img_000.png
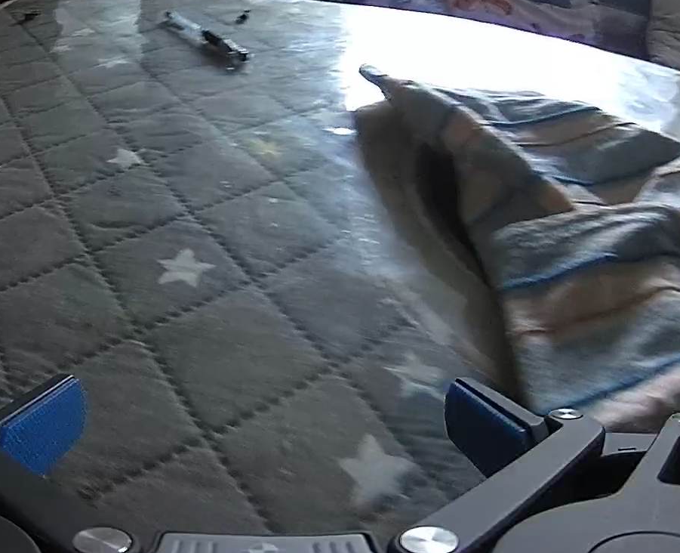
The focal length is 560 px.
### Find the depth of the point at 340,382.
22.4cm.

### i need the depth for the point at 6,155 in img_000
31.0cm.

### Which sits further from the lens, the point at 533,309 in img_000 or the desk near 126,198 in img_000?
The desk near 126,198 in img_000.

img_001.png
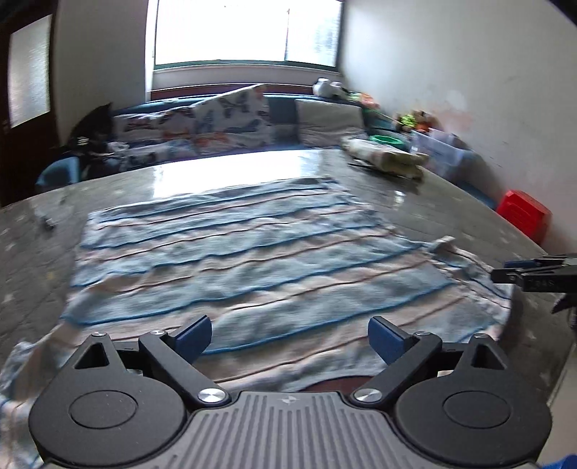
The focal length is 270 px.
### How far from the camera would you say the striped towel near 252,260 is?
29.0cm.

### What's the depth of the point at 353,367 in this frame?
18.7cm.

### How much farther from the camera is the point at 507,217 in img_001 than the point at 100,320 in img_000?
87.0cm.

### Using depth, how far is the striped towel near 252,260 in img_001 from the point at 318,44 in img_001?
303.4cm.

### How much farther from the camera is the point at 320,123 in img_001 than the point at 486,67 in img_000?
138.2cm.

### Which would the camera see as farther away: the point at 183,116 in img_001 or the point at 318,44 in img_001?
The point at 318,44 in img_001.

